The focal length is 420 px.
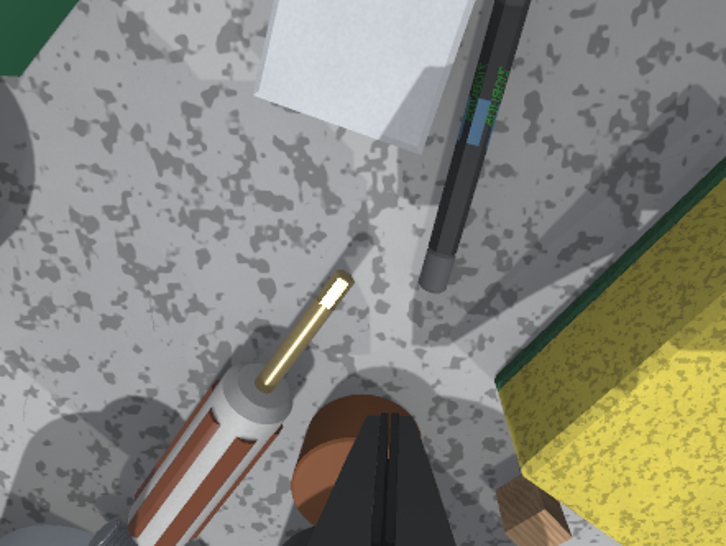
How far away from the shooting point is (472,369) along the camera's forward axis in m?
0.14

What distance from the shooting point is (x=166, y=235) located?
0.435ft

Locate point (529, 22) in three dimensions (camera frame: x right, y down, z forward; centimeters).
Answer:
(4.3, -6.4, 9.8)

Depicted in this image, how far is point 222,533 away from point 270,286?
0.357ft

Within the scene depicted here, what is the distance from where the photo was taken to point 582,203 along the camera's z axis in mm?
114

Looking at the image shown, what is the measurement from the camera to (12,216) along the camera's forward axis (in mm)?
136

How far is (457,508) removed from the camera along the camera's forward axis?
0.532 ft

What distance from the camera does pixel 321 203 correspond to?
0.12 meters

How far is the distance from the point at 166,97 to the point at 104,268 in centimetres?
5.7

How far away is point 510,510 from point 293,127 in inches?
5.69

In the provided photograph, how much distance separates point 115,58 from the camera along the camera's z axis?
115 millimetres

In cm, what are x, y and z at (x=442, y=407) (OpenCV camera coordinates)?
(2.9, 4.6, 14.5)

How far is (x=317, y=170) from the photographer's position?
4.70 inches
